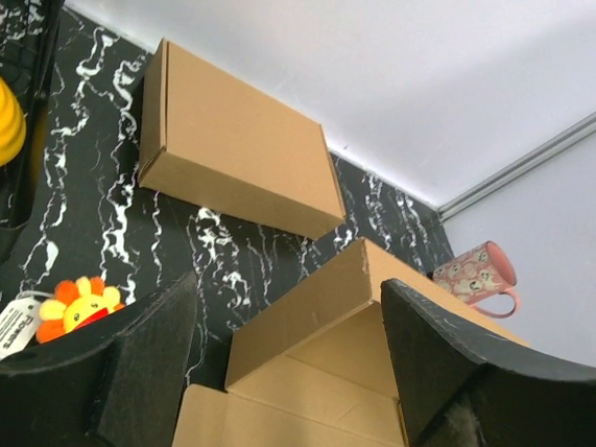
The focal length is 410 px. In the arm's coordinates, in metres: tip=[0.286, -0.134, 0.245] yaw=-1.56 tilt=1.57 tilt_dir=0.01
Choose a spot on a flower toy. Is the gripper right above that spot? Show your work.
Flower toy: pixel (82, 302)
Spot straight below the gripper: (84, 424)
Offset right in the image: about -0.034 m
Offset up in the image: about 0.076 m
Image right, in the arm's axes = (cos(yaw), sin(yaw)) = (cos(-1.56), sin(-1.56)) = (0.011, -1.000)
Image up, in the arm's axes = (-sin(yaw), cos(yaw)) = (1.000, 0.011)
Move = offset right * image right + offset up * image up = -0.034 * (0.011, -1.000) + 0.076 * (1.000, 0.011) = (0.076, 0.035) m
Target = tip + move = (0.286, -0.134) + (0.076, 0.035) = (0.362, -0.099) m
Distance to move = sqrt(0.076^2 + 0.035^2) = 0.084 m
Lined up (within 0.02 m)? 0.084 >= 0.02, so no
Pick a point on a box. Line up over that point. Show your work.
Box: pixel (224, 148)
Spot straight below the gripper: (84, 424)
Offset right in the image: about 0.039 m
Offset up in the image: about 0.283 m
Image right, in the arm's axes = (cos(yaw), sin(yaw)) = (cos(-1.56), sin(-1.56)) = (0.011, -1.000)
Image up, in the arm's axes = (-sin(yaw), cos(yaw)) = (1.000, 0.011)
Move = offset right * image right + offset up * image up = 0.039 * (0.011, -1.000) + 0.283 * (1.000, 0.011) = (0.283, -0.036) m
Target = tip + move = (0.286, -0.134) + (0.283, -0.036) = (0.569, -0.170) m
Distance to move = sqrt(0.283^2 + (-0.036)^2) = 0.285 m
Lined up to begin with (within 0.02 m)? 0.285 >= 0.02, so no
